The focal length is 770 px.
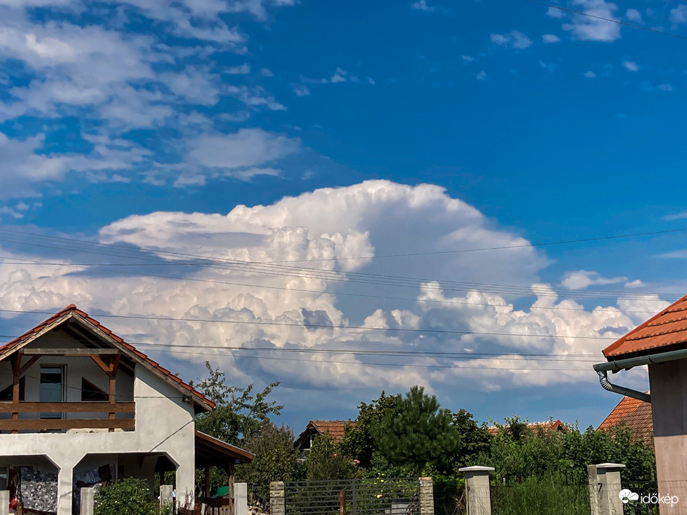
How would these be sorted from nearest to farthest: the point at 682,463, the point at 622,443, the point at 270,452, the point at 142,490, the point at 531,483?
the point at 682,463 → the point at 531,483 → the point at 142,490 → the point at 622,443 → the point at 270,452

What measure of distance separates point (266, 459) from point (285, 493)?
37.1 feet

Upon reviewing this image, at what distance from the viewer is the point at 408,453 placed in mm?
28328

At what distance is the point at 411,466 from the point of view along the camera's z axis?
1121 inches

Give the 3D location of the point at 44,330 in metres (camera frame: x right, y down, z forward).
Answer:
(-8.89, 2.18, 22.84)

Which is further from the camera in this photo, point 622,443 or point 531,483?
point 622,443

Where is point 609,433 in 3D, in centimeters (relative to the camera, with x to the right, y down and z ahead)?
(974, 644, 2809)

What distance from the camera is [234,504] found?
21516 millimetres

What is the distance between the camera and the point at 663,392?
1092 cm

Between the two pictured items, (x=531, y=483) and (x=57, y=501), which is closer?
(x=531, y=483)

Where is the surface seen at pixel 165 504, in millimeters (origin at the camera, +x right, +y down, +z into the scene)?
(-4880, 6768, 21078)

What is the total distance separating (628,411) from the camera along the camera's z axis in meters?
33.9

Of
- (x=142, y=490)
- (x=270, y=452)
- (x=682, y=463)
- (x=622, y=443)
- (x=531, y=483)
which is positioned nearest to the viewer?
(x=682, y=463)

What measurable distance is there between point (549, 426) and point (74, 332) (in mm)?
29422

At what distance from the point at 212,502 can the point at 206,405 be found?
13.0ft

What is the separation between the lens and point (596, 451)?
2592 centimetres

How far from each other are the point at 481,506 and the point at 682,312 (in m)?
8.42

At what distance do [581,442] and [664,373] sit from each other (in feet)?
55.1

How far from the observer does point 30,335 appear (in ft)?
74.6

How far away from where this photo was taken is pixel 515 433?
38.1 meters

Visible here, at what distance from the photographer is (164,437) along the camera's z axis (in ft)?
78.7

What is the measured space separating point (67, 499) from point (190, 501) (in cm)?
358

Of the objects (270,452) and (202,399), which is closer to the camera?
(202,399)
